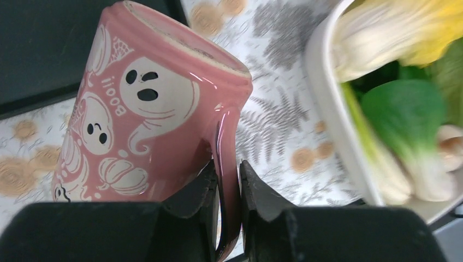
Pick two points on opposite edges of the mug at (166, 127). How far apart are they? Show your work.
Physical span ~ 8.0 cm
Edge pixels: (76, 100), (235, 148)
Apparent span = sqrt((235 - 76)**2 + (148 - 100)**2) = 166 px
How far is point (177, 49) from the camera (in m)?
0.10
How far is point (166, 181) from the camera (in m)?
0.12
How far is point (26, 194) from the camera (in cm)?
26.4
